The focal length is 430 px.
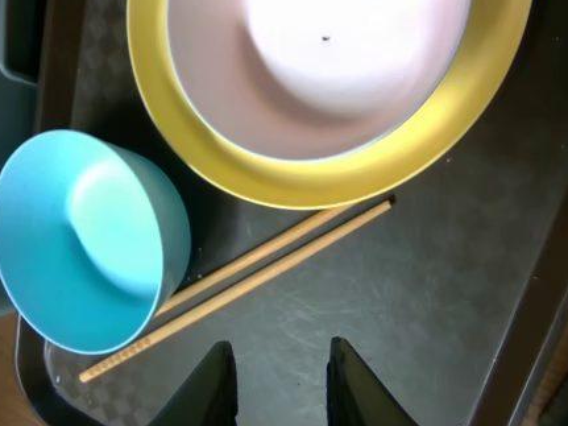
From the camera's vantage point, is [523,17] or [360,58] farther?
[360,58]

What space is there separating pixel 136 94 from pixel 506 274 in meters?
0.216

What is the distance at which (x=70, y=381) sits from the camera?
29.7 cm

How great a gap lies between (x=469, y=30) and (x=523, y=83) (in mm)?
32

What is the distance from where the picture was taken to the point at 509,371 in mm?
197

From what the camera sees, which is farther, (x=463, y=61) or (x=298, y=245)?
(x=298, y=245)

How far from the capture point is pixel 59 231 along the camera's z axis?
264mm

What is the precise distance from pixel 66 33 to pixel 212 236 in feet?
0.495

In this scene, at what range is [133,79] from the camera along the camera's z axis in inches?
9.70

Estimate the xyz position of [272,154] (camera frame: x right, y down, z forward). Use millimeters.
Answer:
(-5, -24, 177)

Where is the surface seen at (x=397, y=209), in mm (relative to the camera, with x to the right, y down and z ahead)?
(54, -2, 207)

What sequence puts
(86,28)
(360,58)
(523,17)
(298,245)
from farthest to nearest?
(86,28) > (298,245) > (360,58) > (523,17)

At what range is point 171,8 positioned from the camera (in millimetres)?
177

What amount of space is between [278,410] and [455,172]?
16.3cm

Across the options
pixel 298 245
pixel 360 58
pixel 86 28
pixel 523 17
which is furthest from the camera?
pixel 86 28

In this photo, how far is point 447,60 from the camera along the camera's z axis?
0.146 m

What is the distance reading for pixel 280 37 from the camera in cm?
21.1

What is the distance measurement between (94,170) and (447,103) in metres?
0.197

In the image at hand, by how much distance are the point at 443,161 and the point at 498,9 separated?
6.3cm

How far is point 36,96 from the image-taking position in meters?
0.262

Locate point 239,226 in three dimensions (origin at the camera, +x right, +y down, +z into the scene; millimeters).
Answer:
(-25, 7, 237)

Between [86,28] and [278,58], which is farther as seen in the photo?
[86,28]

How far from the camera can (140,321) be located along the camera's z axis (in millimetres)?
238
